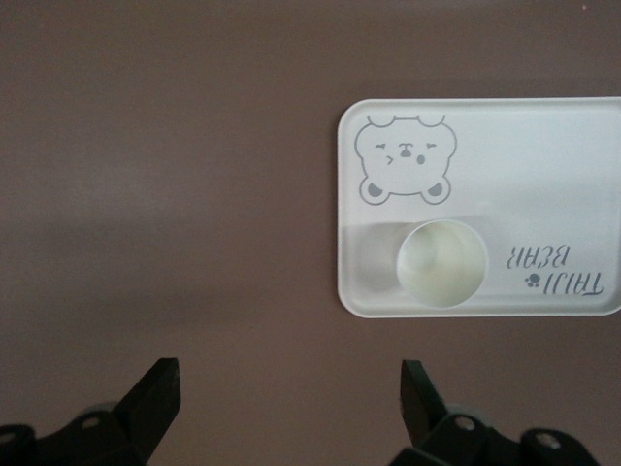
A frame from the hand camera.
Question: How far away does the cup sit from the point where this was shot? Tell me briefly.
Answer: The camera is 393 mm from the cup.

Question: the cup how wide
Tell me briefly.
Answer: I'd estimate 94 mm.

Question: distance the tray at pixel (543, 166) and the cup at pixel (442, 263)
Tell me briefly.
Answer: It's about 143 mm.

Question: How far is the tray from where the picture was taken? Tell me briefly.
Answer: 383 mm, roughly.

